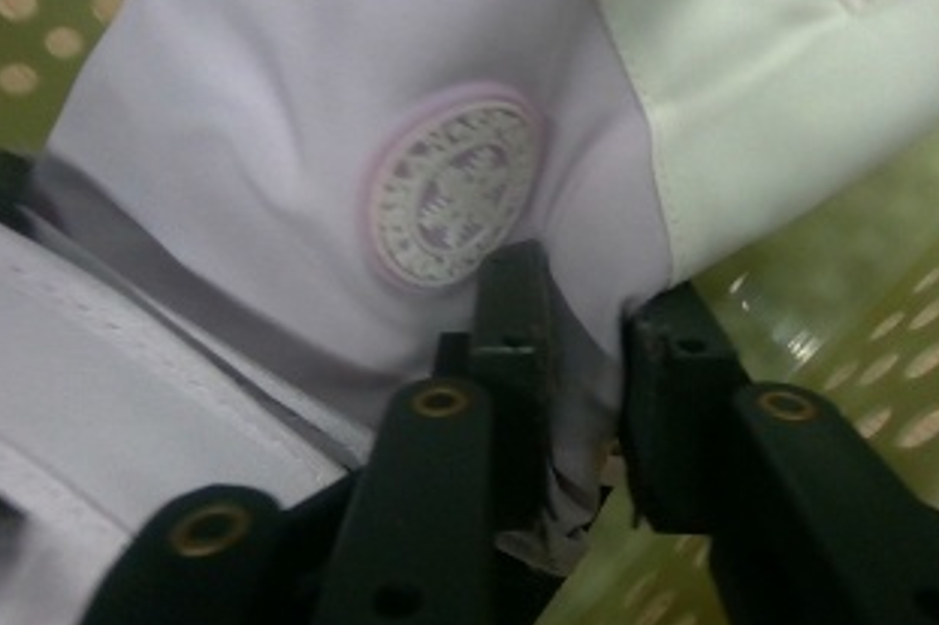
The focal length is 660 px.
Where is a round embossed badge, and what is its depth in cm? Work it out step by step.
Pixel: (460, 164)
Opposite edges: (381, 259), (528, 111)
Size in pixels = sqrt((528 - 381)^2 + (259 - 111)^2) = 209 px
True size: about 3.0 cm
Distance = focal length * true size / size in pixels = 660 * 3.0 / 209 = 9.5 cm
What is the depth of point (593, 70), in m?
0.094
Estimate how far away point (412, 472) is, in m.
0.060
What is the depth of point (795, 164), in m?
0.093
